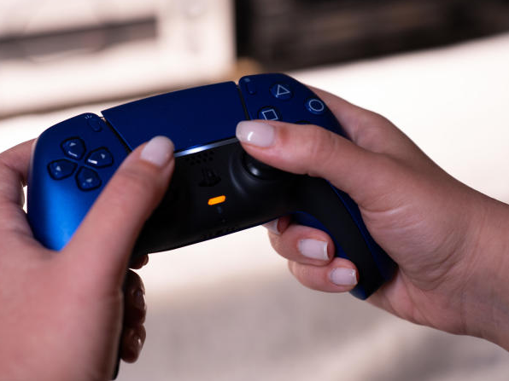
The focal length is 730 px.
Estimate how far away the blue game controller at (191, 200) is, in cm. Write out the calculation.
Opposite edges: (26, 207), (395, 265)
Actual size ≈ 28.9 cm
Size in pixels = √((395 − 26)² + (265 − 207)²) = 374 px
Distance = focal length × actual size ÷ size in pixels = 730 × 28.9 ÷ 374 = 56.4 cm
